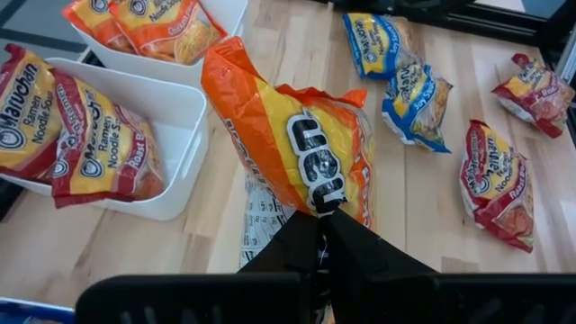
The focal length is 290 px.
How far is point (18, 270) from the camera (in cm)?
28.7
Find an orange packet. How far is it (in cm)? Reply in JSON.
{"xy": [171, 30], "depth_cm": 37.3}
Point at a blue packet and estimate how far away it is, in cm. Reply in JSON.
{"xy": [415, 103], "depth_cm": 38.7}
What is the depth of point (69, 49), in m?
1.390
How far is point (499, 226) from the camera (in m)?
0.342
